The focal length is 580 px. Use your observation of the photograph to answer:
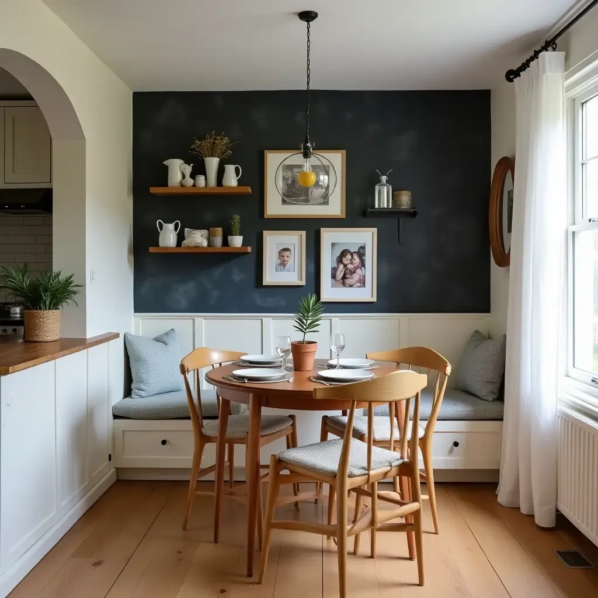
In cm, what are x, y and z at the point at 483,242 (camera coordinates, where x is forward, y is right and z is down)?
(420, 134, -41)

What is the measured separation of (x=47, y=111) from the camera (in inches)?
127

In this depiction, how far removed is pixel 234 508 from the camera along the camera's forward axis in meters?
3.24

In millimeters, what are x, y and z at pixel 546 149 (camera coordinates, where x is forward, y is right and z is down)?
(3025, 1297, -781)

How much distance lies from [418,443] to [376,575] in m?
0.59

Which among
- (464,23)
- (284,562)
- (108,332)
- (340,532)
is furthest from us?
(108,332)

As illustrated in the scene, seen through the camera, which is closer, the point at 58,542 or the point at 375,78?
the point at 58,542

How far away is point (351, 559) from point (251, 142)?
288 cm

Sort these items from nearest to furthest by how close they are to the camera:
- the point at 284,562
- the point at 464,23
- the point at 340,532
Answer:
1. the point at 340,532
2. the point at 284,562
3. the point at 464,23

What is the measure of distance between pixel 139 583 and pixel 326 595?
79 centimetres

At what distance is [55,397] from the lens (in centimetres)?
281

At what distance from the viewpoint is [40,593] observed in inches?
92.3

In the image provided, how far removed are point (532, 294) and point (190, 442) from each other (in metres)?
2.21

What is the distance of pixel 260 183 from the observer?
424 centimetres

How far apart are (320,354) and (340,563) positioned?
2095mm

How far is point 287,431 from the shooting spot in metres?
3.04

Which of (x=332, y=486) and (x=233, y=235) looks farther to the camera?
(x=233, y=235)

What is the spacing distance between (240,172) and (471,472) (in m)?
2.58

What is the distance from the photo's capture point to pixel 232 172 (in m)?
4.06

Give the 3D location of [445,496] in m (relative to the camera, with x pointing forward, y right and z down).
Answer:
(3.46, 0.87, 1.18)

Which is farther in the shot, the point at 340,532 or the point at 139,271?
the point at 139,271

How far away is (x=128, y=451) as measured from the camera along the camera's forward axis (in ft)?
11.9

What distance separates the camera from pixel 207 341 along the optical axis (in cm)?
424
